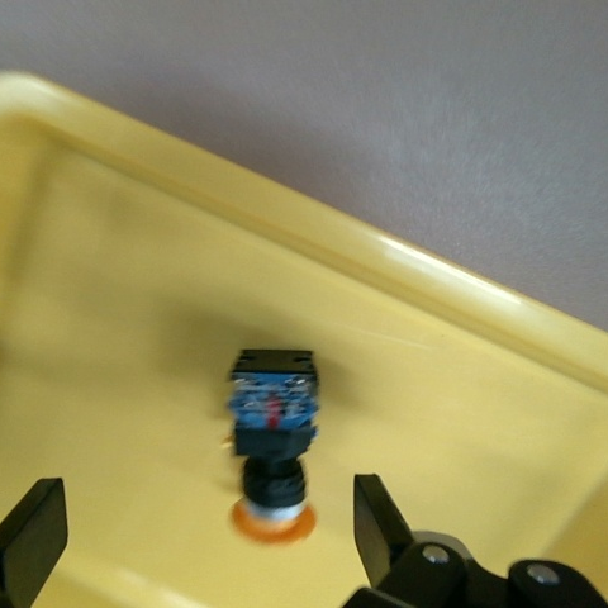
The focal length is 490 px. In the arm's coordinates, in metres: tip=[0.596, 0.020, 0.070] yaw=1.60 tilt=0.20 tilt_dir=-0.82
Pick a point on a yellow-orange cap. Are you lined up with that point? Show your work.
Yellow-orange cap: pixel (272, 527)
Where the gripper would land: (228, 430)
Error right in the picture ~ 0.019 m
Error up in the picture ~ -0.046 m
Picture right, in the arm's axes = (cos(yaw), sin(yaw)) = (cos(1.60), sin(1.60)) = (-0.029, 1.000)
Picture up, in the arm's axes = (-sin(yaw), cos(yaw)) = (-1.000, -0.029)
Move = error right * picture right + error up * picture up = 0.019 * (-0.029, 1.000) + (-0.046) * (-1.000, -0.029) = (0.045, 0.020) m
Goal = tip + move = (0.596, 0.020) + (0.045, 0.020) = (0.641, 0.040) m
Length of the move = sqrt(0.045**2 + 0.020**2) = 0.049 m
Lined up (within 0.02 m)? 0.049 >= 0.02, so no
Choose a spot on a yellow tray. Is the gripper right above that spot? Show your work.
Yellow tray: pixel (74, 318)
Where the gripper would land: (228, 430)
Error right in the picture ~ -0.077 m
Error up in the picture ~ 0.036 m
Picture right, in the arm's axes = (cos(yaw), sin(yaw)) = (cos(1.60), sin(1.60)) = (-0.029, 1.000)
Picture up, in the arm's axes = (-sin(yaw), cos(yaw)) = (-1.000, -0.029)
Move = error right * picture right + error up * picture up = -0.077 * (-0.029, 1.000) + 0.036 * (-1.000, -0.029) = (-0.034, -0.078) m
Goal = tip + move = (0.596, 0.020) + (-0.034, -0.078) = (0.562, -0.058) m
Length of the move = sqrt((-0.034)**2 + (-0.078)**2) = 0.085 m
Lined up (within 0.02 m)? 0.085 >= 0.02, so no
